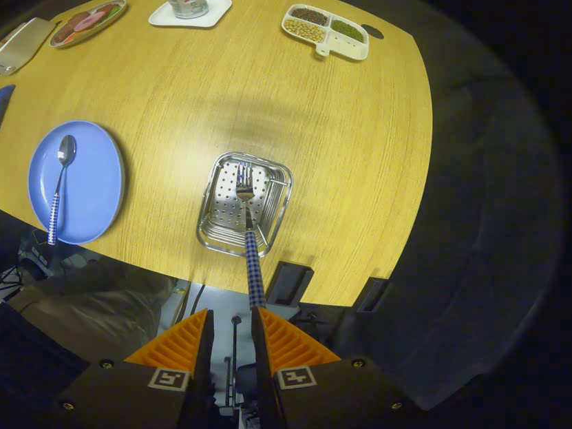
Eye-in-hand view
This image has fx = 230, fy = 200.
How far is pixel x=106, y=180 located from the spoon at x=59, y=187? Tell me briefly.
Close to 9.5 cm.
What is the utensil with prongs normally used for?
It is normally used for picking up and eating food.
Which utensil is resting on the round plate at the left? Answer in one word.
Spoon
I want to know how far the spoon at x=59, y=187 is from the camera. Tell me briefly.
21.1 cm.
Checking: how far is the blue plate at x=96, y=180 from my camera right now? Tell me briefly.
Its depth is about 23.8 cm.
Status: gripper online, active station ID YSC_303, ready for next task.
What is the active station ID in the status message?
The active station ID is YSC_303.
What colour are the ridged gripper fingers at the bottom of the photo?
Orange
